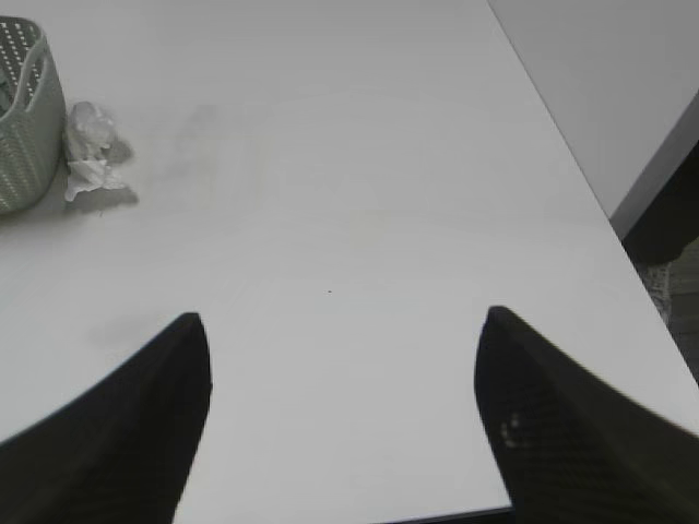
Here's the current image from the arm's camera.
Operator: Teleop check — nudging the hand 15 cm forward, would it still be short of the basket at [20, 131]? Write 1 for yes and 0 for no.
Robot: 1
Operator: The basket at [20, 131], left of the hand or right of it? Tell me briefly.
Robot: It's left for the basket at [20, 131].
